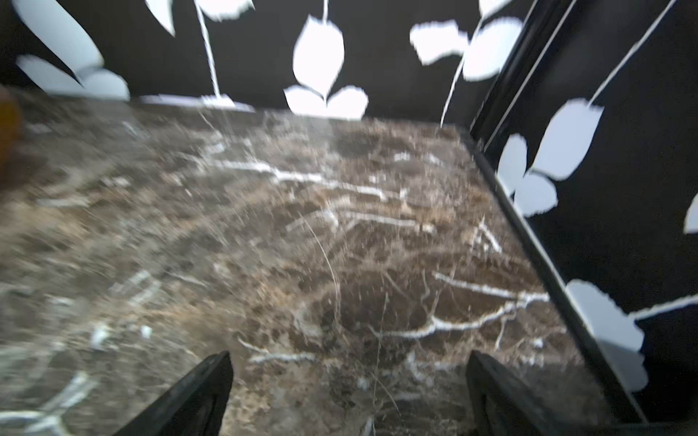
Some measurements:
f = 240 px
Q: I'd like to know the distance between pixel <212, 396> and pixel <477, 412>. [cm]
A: 9.2 cm
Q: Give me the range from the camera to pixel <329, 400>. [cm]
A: 17.2 cm
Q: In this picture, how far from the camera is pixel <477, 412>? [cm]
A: 8.6 cm
